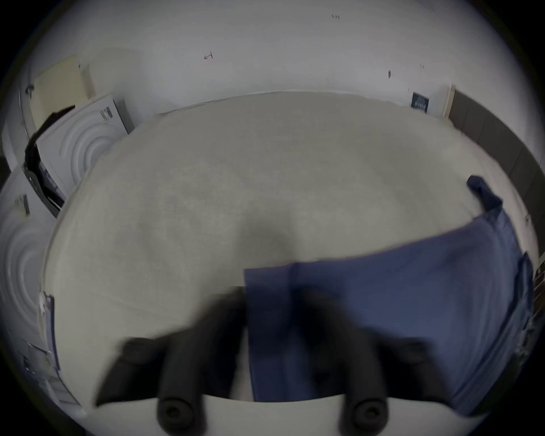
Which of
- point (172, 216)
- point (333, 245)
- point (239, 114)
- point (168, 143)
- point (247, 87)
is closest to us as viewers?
point (333, 245)

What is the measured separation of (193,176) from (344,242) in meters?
0.191

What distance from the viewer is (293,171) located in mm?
180

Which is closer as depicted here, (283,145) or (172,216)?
(172,216)

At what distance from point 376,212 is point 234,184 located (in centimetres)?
15.2

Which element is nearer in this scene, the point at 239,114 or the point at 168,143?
the point at 168,143

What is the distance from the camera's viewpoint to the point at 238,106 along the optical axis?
43.0 cm

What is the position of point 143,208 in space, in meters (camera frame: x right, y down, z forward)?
(-0.169, -0.014, 0.166)

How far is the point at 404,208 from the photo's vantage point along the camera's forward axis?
0.450 ft

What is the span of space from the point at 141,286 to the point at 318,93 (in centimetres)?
80.5

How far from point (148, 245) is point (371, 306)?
0.678ft

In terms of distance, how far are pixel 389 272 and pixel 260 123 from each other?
0.321 meters

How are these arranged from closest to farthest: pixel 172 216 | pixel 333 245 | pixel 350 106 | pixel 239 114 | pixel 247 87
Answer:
pixel 333 245 → pixel 172 216 → pixel 239 114 → pixel 350 106 → pixel 247 87

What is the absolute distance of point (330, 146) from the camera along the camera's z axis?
0.212 metres

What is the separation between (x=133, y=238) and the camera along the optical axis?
5.47 inches

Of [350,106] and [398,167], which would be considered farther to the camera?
[350,106]

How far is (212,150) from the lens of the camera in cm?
23.0

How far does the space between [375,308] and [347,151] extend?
200 mm

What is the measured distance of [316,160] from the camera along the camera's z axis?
7.50 inches

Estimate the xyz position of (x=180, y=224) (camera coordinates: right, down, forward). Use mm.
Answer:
(-92, 6, 145)

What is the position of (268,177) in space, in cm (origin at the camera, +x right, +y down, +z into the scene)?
(-0.5, -4.6, 17.6)

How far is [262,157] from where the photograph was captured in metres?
0.201

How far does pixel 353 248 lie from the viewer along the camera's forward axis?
0.390ft
